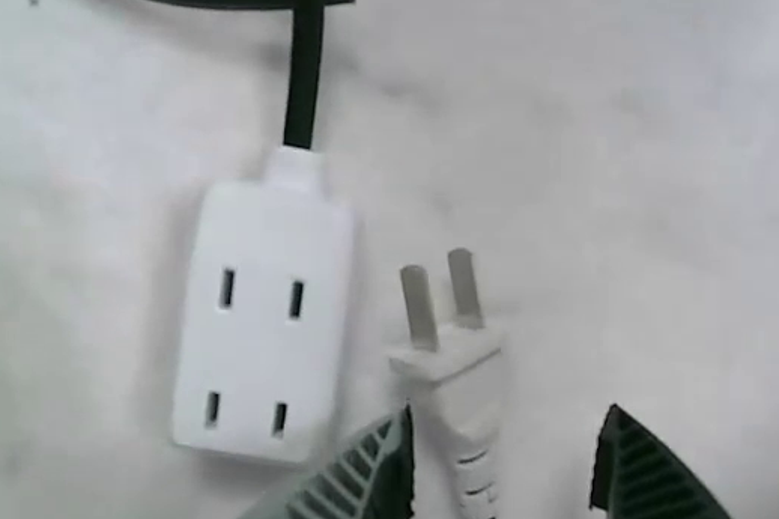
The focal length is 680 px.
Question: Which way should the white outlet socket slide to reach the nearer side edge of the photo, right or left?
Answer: left

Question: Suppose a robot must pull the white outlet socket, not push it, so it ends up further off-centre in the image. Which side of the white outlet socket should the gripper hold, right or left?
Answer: left

